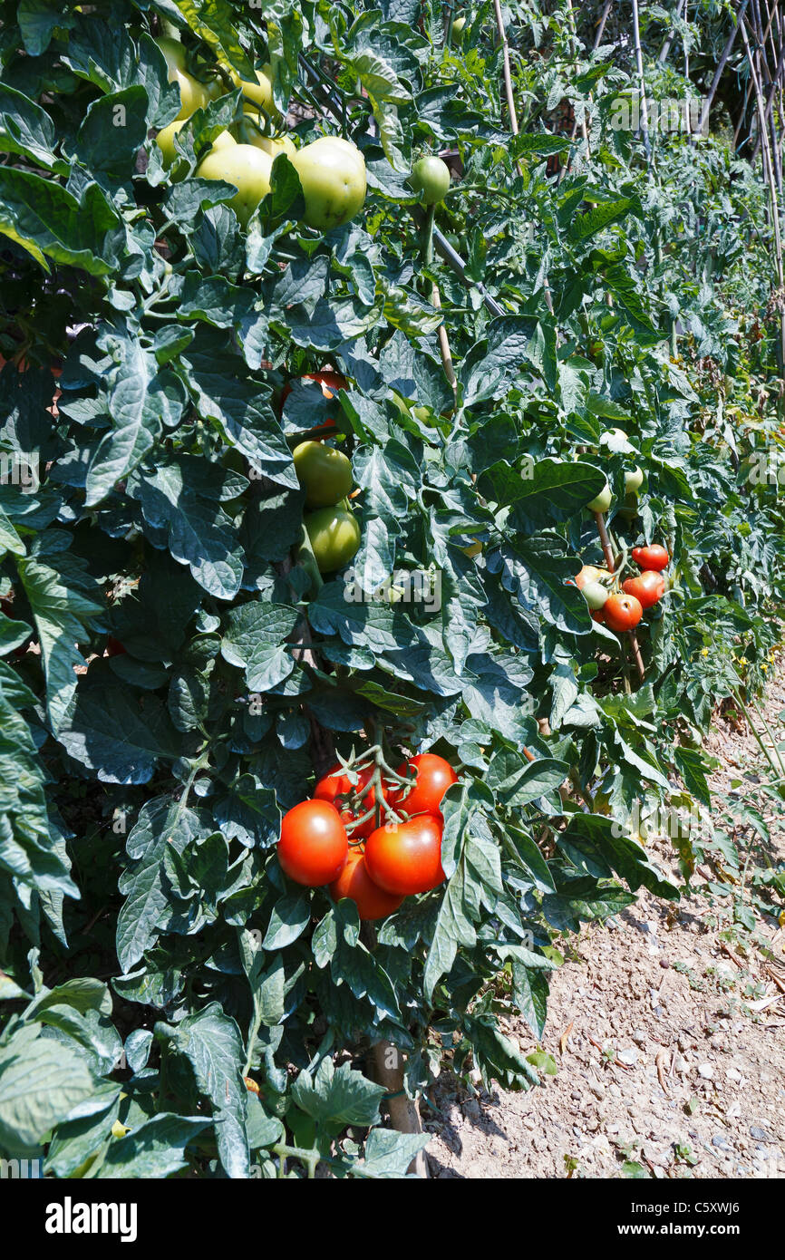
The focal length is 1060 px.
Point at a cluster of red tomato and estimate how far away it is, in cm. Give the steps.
Position in the image: (371, 843)
Opposite edges: (285, 872), (456, 781)
Size in the image = √((456 − 285)² + (872 − 781)²) = 194 px
Actual size ≈ 15.4 cm
Depth = focal length × actual size ÷ size in the image = 1060 × 15.4 ÷ 194 = 84.1 cm
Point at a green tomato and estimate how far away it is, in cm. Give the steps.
Position in the image: (330, 181)
Opposite edges: (329, 136), (333, 227)
Size in the image = √((333 − 329)² + (227 − 136)²) = 91 px
Actual size ≈ 6.6 cm
Depth = focal length × actual size ÷ size in the image = 1060 × 6.6 ÷ 91 = 76.9 cm
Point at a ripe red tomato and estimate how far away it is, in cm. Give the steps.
Position in the image: (313, 843)
Opposite edges: (313, 800), (313, 887)
Size in the image = 887 − 800 = 87 px
Actual size ≈ 6.7 cm
Depth = focal length × actual size ÷ size in the image = 1060 × 6.7 ÷ 87 = 81.6 cm
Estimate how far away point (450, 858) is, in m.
0.833
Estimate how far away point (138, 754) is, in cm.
85.5
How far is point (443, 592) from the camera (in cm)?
89.3
